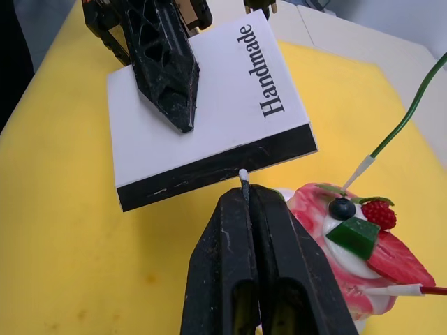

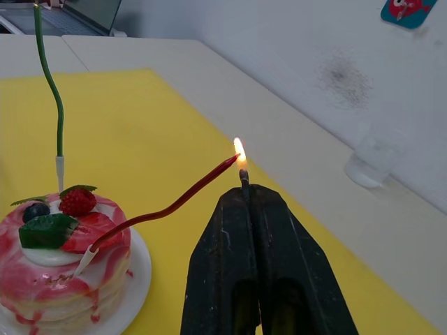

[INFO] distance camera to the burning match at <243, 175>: 10 cm.
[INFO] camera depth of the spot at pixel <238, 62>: 75 cm.
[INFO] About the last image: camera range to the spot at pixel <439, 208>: 48 cm.
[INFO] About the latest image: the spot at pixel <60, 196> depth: 16 cm.
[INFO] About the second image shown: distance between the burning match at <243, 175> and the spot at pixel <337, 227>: 31 cm.
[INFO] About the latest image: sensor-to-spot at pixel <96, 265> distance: 15 cm.
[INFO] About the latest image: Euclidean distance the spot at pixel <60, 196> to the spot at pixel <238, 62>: 68 cm.
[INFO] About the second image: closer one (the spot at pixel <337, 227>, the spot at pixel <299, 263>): The spot at pixel <299, 263>.
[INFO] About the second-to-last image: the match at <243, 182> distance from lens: 10 cm.
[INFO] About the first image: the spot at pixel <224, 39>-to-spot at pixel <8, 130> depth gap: 7 cm.
